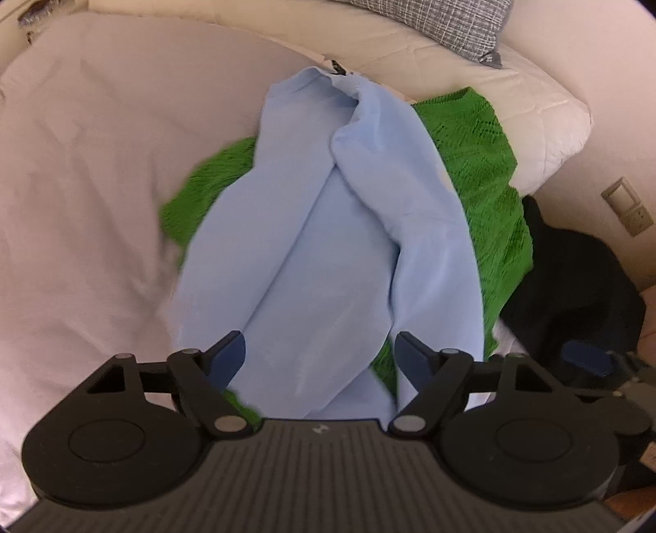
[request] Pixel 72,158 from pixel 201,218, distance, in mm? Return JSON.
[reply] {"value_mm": 256}
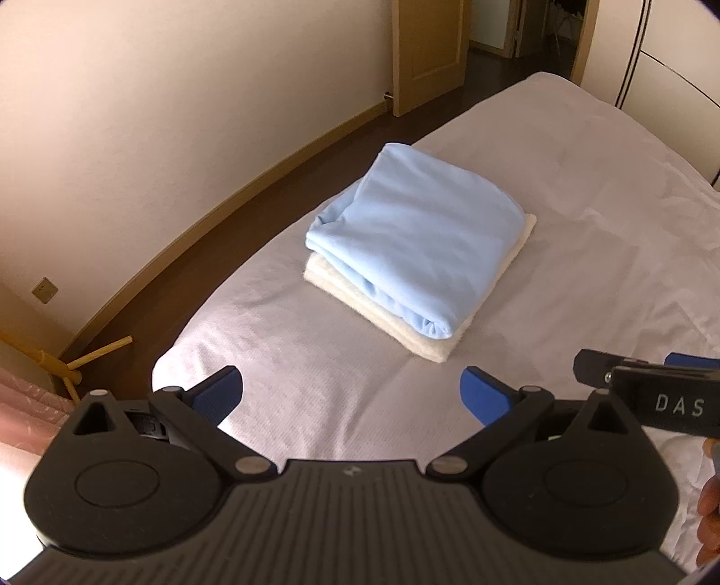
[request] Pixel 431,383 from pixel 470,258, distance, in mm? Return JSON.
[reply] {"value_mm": 154}
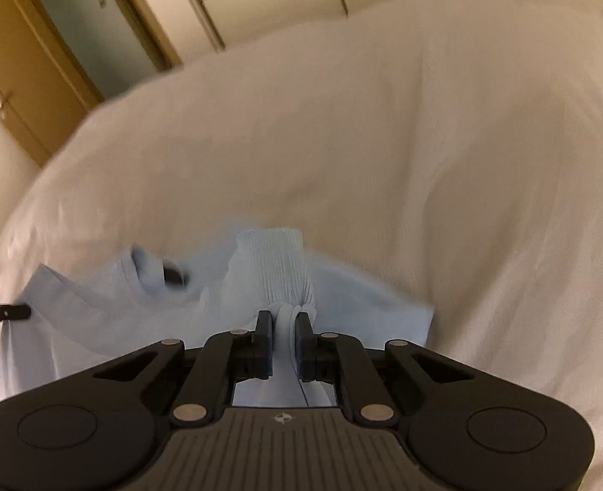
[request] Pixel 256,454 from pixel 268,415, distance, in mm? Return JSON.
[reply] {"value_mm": 12}
